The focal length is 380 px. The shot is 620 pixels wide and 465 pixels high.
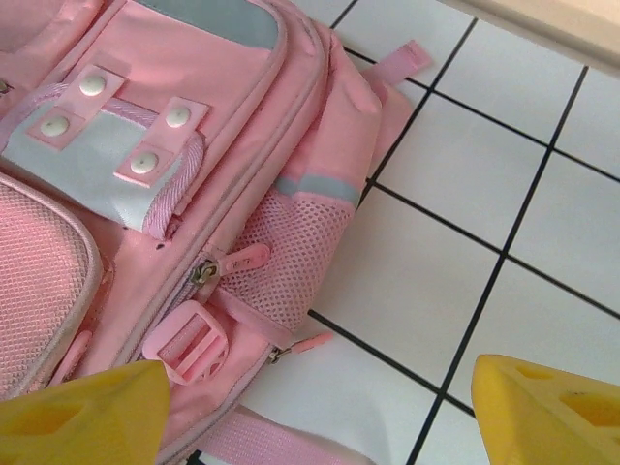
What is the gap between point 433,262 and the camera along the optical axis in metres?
0.25

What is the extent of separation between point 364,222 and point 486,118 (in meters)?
0.14

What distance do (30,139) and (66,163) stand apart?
0.03m

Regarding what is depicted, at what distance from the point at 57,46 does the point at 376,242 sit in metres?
0.24

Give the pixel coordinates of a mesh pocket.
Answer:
(291, 257)

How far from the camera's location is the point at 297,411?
21.2 cm

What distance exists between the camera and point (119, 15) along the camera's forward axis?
0.24m

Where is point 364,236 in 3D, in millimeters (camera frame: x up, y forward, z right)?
(0, 253, 36)

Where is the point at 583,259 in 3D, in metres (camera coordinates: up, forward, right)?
(-0.015, 0.252, 0.182)

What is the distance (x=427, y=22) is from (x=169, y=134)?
254mm

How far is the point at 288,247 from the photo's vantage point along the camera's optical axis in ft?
0.65

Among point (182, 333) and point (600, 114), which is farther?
point (600, 114)

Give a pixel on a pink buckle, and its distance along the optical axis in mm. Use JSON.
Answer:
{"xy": [189, 344], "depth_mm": 178}

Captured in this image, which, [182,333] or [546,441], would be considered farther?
[182,333]

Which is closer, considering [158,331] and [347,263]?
[158,331]

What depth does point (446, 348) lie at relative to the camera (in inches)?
8.95

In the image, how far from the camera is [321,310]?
23.3cm

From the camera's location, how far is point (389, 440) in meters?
0.21

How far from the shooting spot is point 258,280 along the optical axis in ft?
0.64
